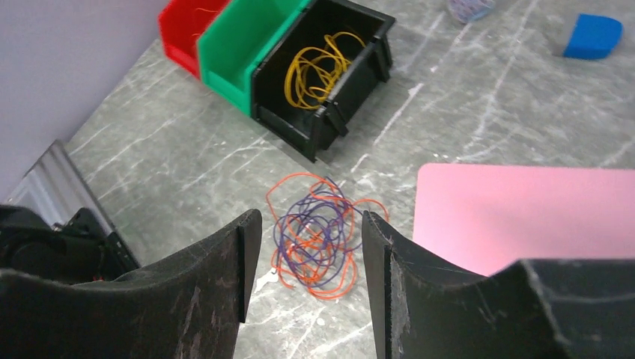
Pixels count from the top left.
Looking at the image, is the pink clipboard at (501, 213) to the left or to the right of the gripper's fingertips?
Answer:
right
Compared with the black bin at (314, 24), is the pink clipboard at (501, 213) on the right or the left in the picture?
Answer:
right
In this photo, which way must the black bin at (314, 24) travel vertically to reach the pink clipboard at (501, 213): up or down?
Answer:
down
